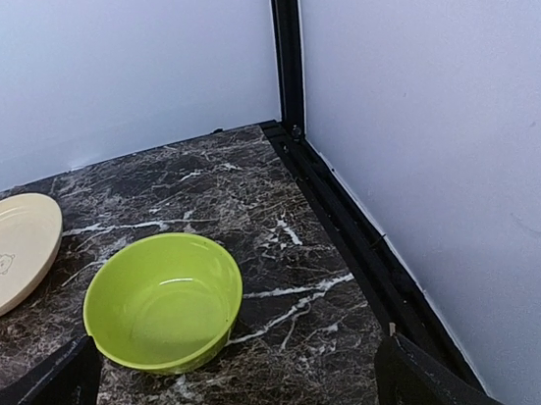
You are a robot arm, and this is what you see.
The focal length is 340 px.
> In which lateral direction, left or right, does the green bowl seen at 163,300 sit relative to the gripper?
left
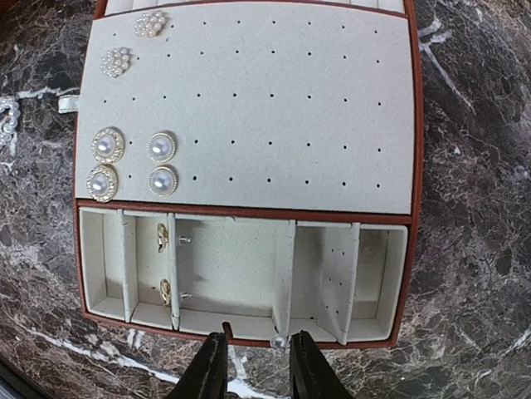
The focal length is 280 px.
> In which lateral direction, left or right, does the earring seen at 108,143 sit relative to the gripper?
left
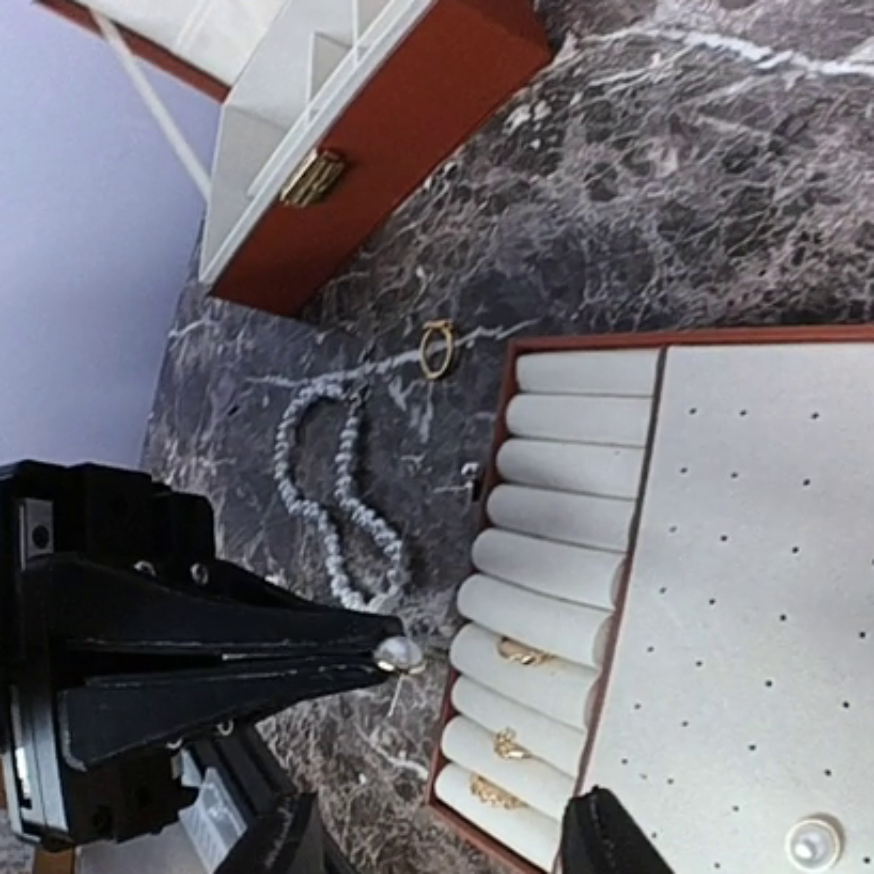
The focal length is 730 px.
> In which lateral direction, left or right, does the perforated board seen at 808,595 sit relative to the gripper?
right
